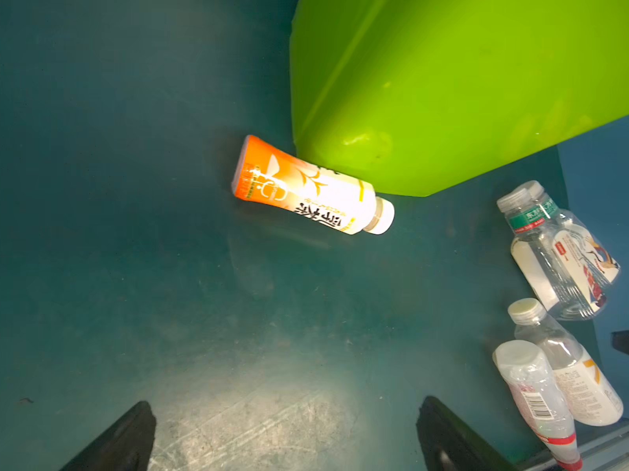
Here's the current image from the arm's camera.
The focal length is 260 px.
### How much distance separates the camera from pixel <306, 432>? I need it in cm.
27.3 centimetres.

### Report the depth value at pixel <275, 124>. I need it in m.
0.330 metres.

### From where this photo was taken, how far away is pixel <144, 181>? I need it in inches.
9.9 inches.

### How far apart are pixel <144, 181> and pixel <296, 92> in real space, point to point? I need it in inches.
8.0 inches.

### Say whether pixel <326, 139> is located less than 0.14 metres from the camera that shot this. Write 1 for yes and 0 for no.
0

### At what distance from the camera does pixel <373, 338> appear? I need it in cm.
33.2 centimetres.

